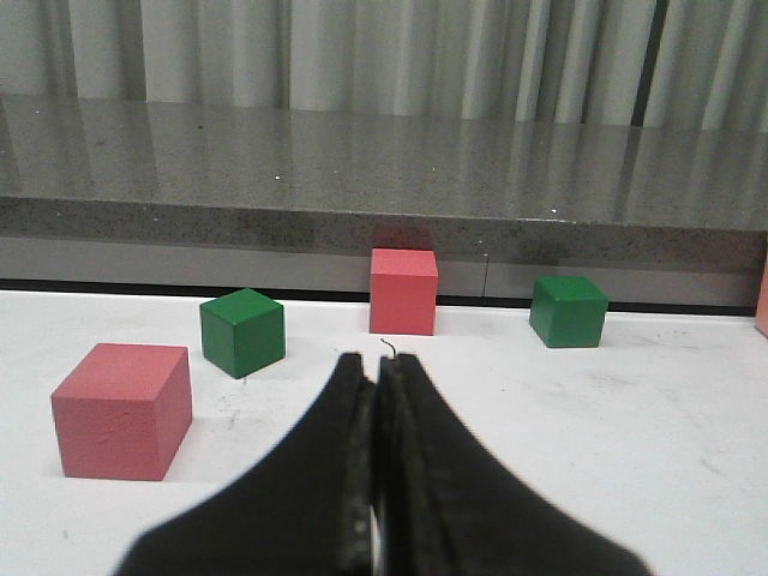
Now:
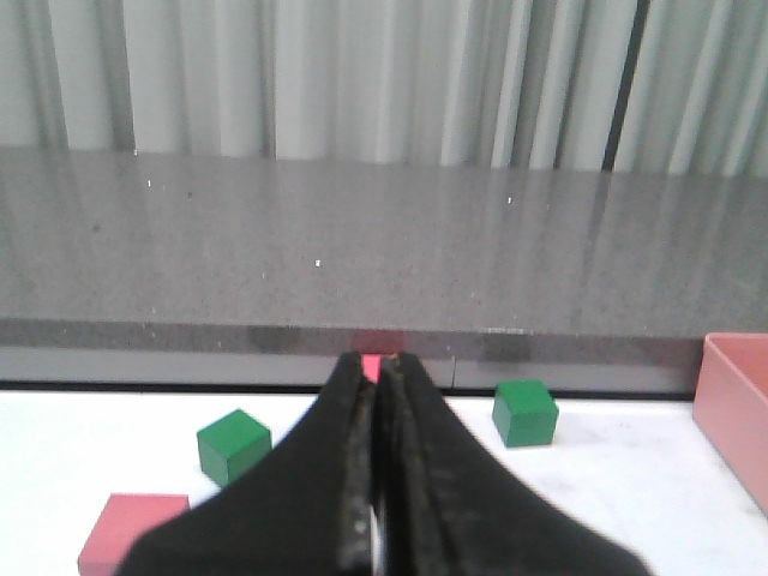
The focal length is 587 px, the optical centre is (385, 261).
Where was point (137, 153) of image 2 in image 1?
[147, 101]
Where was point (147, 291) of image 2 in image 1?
[150, 183]
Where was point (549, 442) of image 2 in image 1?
[595, 344]
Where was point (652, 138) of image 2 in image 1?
[683, 93]
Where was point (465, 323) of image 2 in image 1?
[498, 214]
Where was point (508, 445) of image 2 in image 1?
[549, 346]
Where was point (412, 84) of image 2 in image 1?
[432, 33]
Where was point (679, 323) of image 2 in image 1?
[737, 220]
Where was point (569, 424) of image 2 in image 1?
[618, 329]
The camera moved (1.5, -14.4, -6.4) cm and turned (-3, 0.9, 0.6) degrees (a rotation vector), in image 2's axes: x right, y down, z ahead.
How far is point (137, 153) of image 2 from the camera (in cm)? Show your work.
In image 1: (147, 101)
Lens distortion: small
With the camera's turn undone = (147, 101) rotated by (3, -0.9, -0.6) degrees = (130, 69)
Parallax in y = 69 − 153 = -84 px
Pixels from centre = 69 − 261 = -192 px
Depth = (focal length × move down − pixels from centre × move ahead) ÷ parallax = (587 × (-14.4) − (-192) × (-6.4)) ÷ (-84) = (-8452.8 − 1228.8) ÷ (-84) = -9681.6 ÷ (-84) = 115.3 cm
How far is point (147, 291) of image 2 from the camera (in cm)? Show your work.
In image 1: (150, 183)
Lens distortion: small
With the camera's turn undone = (150, 183) rotated by (3, -0.9, -0.6) degrees = (136, 153)
Parallax in y = 153 − 291 = -138 px
Pixels from centre = 153 − 261 = -108 px
Depth = (focal length × move down − pixels from centre × move ahead) ÷ parallax = (587 × (-14.4) − (-108) × (-6.4)) ÷ (-138) = (-8452.8 − 691.2) ÷ (-138) = -9144 ÷ (-138) = 66.3 cm
